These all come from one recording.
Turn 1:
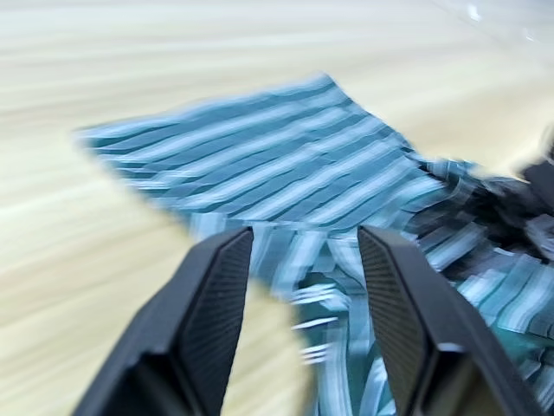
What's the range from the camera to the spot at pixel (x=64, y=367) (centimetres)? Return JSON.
{"result_cm": 15.5}

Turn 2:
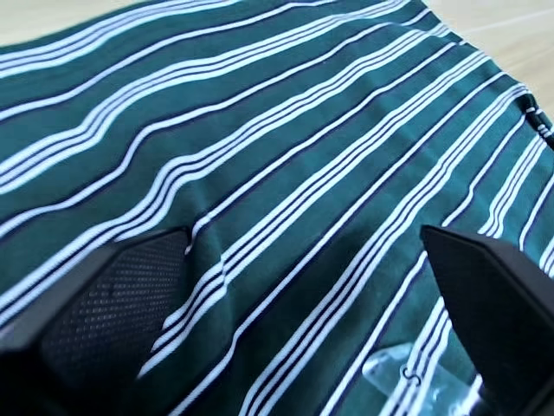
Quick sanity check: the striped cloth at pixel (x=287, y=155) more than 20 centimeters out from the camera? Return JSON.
{"result": false}

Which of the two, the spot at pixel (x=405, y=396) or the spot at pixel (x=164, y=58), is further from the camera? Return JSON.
{"result": "spot at pixel (x=164, y=58)"}

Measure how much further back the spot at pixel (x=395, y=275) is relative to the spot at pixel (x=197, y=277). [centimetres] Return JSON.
{"result_cm": 2.3}

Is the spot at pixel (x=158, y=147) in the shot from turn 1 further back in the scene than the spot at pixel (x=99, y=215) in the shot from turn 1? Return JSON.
{"result": true}

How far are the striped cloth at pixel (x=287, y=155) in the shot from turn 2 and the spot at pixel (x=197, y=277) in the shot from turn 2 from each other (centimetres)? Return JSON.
{"result_cm": 6.9}

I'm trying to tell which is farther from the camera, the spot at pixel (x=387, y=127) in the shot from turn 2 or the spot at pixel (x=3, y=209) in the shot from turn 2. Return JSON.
{"result": "spot at pixel (x=387, y=127) in the shot from turn 2"}

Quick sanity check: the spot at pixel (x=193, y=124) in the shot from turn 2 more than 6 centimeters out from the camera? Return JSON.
{"result": true}

